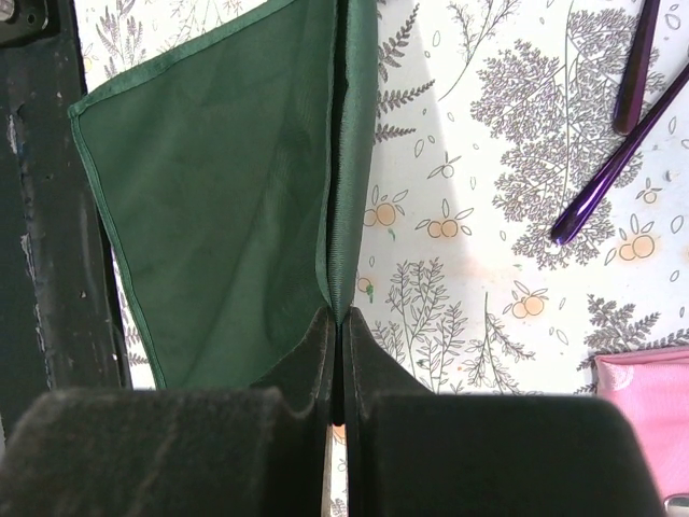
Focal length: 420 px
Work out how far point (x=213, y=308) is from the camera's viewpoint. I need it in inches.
10.7
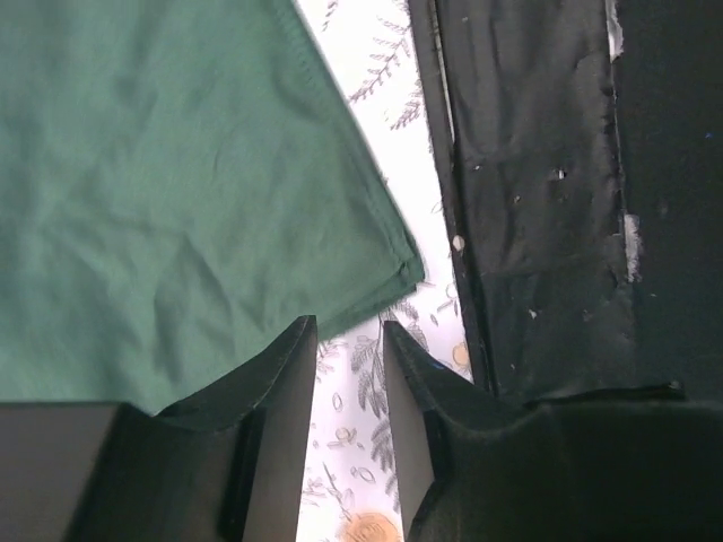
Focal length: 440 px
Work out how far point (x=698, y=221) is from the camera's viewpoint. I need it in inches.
7.1
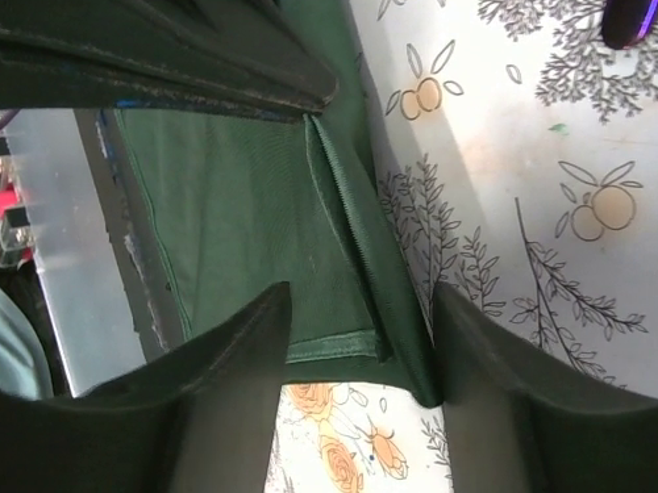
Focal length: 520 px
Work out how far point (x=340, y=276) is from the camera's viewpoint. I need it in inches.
7.6
